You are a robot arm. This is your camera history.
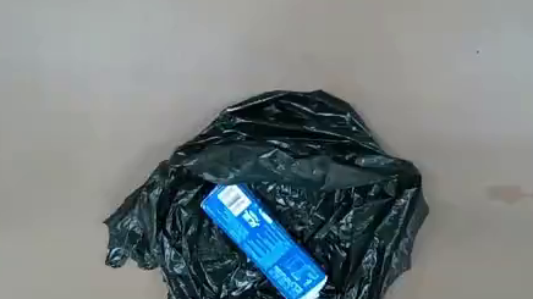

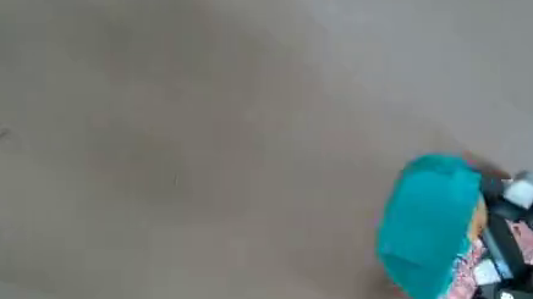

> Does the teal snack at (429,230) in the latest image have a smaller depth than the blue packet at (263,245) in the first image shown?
yes
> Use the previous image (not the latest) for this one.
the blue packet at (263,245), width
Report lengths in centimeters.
approx. 5.9 centimeters
